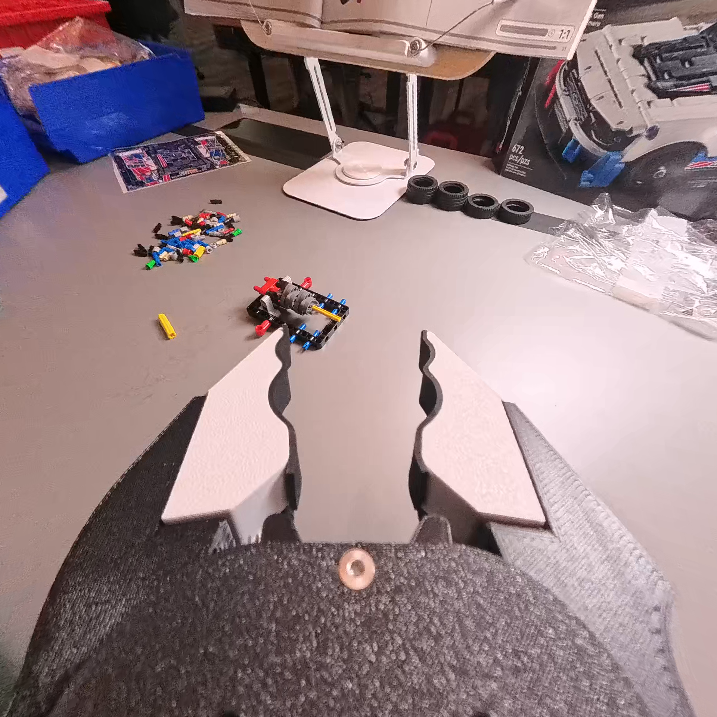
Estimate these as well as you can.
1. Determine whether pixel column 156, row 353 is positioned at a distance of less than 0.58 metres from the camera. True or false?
true
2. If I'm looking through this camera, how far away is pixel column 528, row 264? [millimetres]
356
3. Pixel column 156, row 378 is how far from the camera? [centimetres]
26.4
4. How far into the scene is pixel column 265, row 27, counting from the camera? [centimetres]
35.0
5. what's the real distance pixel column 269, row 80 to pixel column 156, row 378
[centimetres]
379.9
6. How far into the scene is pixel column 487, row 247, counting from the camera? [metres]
0.375
